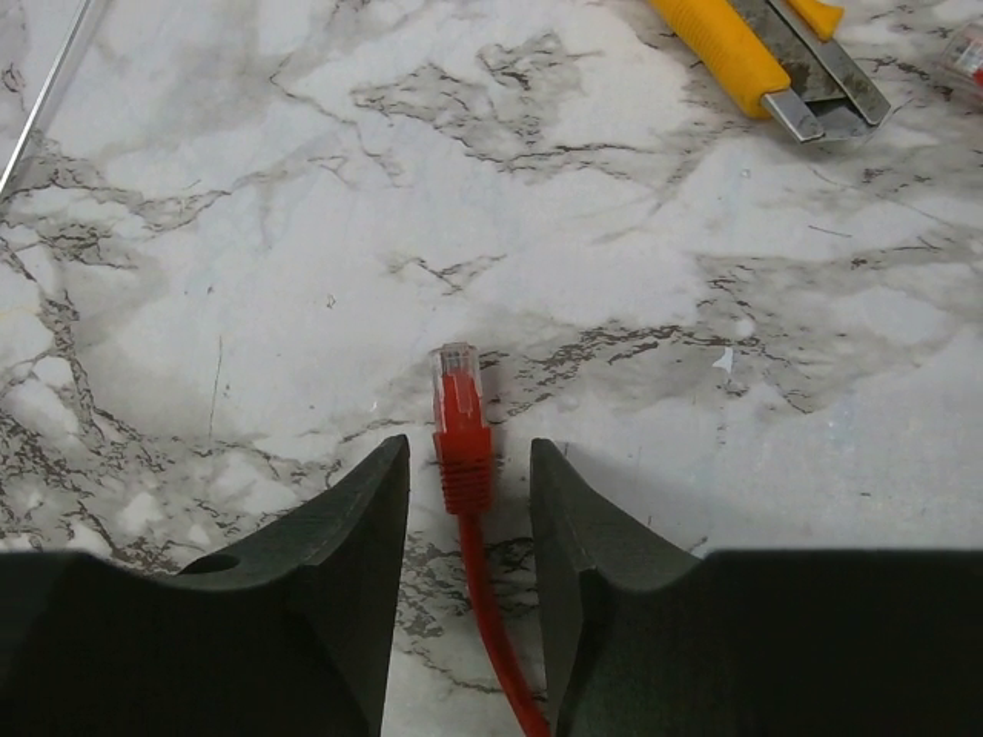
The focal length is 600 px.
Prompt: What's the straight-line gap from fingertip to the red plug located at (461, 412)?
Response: 10 mm

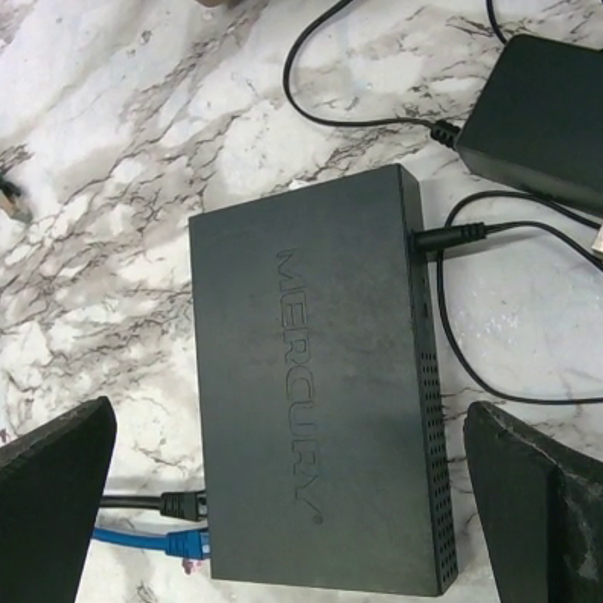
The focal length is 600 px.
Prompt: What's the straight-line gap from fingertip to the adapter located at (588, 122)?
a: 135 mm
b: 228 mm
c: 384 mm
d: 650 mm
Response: a

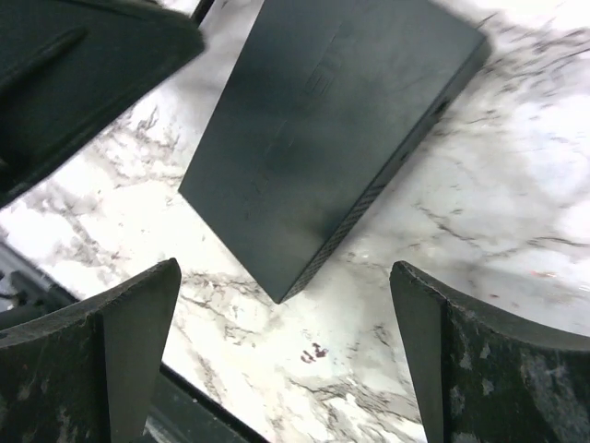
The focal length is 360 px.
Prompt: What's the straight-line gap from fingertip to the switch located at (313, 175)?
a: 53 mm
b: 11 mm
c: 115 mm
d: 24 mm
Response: a

